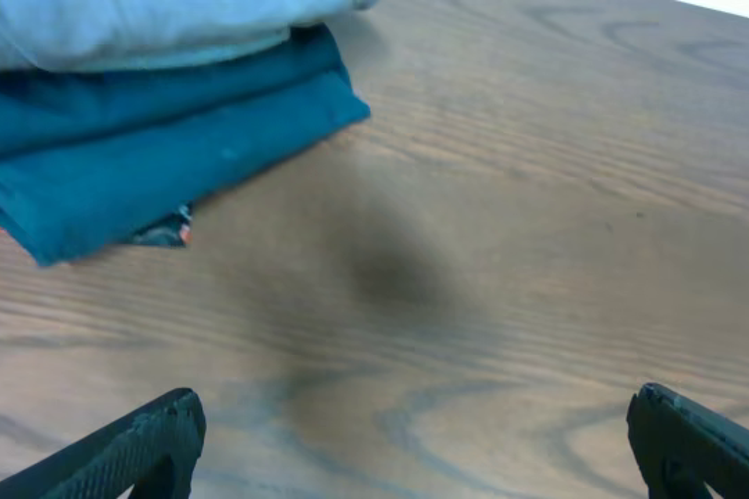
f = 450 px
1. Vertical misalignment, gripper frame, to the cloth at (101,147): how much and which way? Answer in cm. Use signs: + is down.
-1.2
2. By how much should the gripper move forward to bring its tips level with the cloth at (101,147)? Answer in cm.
18.7
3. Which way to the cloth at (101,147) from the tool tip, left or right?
left
